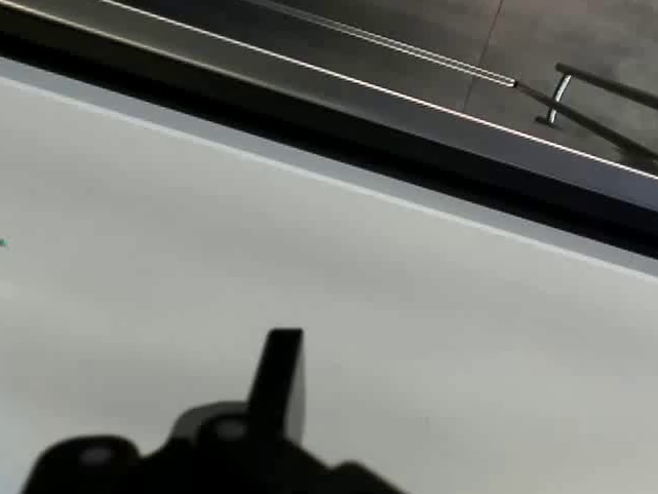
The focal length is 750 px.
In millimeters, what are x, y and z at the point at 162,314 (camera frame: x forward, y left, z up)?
(393, 86, -35)

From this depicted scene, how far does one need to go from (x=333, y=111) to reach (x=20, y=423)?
0.24m

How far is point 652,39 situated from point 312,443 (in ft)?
3.37

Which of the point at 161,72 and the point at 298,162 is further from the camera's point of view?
the point at 161,72

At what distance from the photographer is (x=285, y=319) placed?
0.39 m

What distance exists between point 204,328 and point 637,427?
0.25m

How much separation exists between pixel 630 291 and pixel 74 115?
29.1 centimetres

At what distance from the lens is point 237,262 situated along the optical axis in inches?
15.09

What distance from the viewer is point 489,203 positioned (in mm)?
429

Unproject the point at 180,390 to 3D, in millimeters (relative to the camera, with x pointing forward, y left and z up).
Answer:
(406, 80, -78)

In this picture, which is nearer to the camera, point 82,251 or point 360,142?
point 82,251

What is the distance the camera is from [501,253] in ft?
1.25

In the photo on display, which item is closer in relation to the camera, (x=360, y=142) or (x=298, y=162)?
(x=298, y=162)

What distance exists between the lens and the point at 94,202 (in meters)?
0.38

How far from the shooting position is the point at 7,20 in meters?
0.40

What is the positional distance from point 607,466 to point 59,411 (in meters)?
0.31

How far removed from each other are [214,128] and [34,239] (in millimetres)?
104

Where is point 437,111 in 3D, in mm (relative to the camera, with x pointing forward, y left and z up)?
(415, -60, 74)

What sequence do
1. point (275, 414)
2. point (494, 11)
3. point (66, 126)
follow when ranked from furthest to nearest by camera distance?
point (494, 11)
point (66, 126)
point (275, 414)

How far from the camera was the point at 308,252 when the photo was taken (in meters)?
0.38

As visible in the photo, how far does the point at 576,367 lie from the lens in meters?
0.40

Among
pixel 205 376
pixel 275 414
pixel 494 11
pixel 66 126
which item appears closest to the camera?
pixel 275 414

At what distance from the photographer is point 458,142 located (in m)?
0.42
